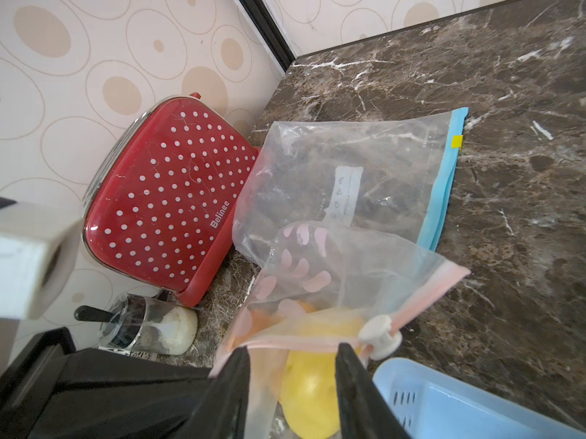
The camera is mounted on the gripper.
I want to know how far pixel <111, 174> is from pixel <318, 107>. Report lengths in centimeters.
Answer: approx. 33.9 centimeters
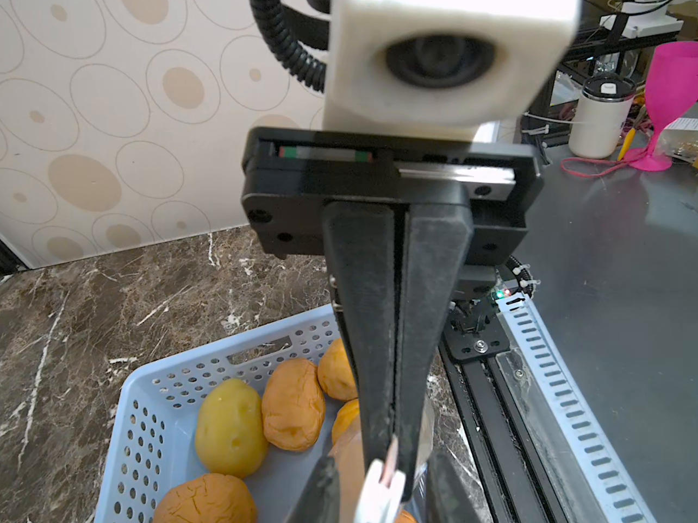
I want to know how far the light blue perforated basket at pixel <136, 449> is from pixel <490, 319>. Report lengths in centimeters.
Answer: approx. 38.8 centimeters
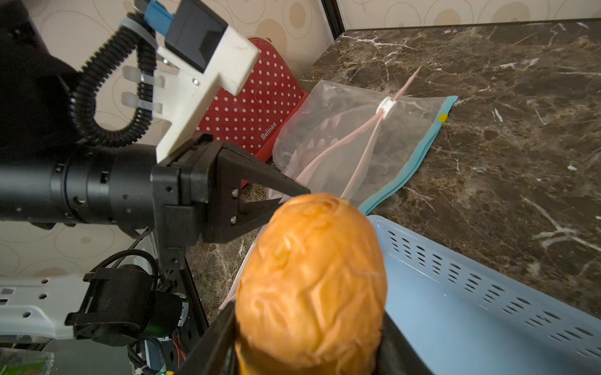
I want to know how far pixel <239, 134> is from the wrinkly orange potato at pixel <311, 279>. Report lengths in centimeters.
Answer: approx. 40.4 centimeters
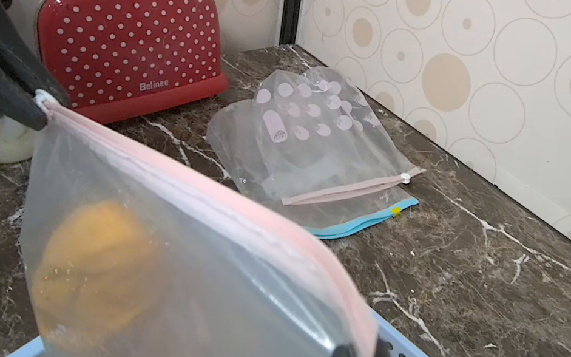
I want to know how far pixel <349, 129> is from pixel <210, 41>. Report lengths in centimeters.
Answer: approx. 26.4 centimeters
